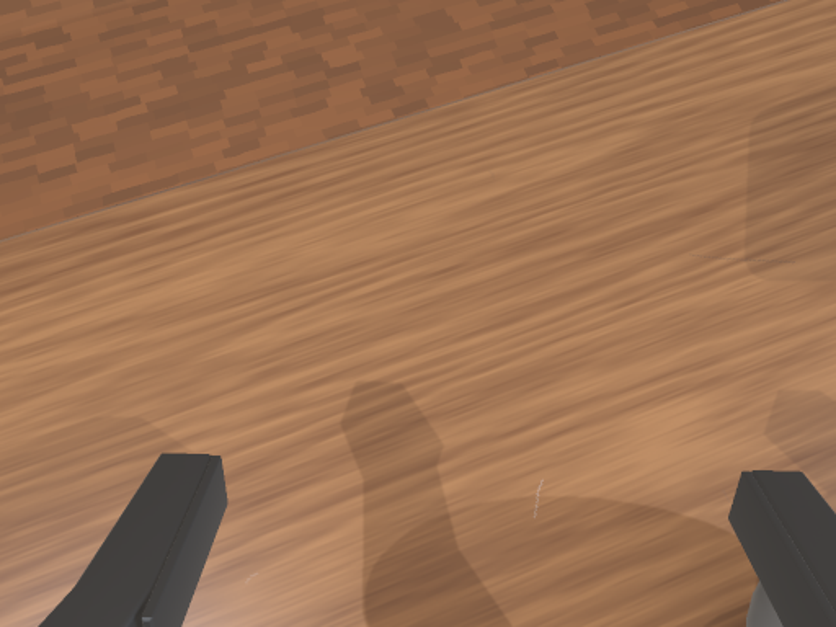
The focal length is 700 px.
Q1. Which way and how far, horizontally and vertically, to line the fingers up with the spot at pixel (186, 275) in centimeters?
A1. 8.1 cm left, then 0.1 cm up

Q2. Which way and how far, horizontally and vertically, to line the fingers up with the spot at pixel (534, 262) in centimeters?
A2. 2.2 cm right, then 0.2 cm up

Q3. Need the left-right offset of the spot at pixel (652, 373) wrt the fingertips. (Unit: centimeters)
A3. 5.4 cm right

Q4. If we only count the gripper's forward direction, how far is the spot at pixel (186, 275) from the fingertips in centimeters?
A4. Approximately 8.8 cm

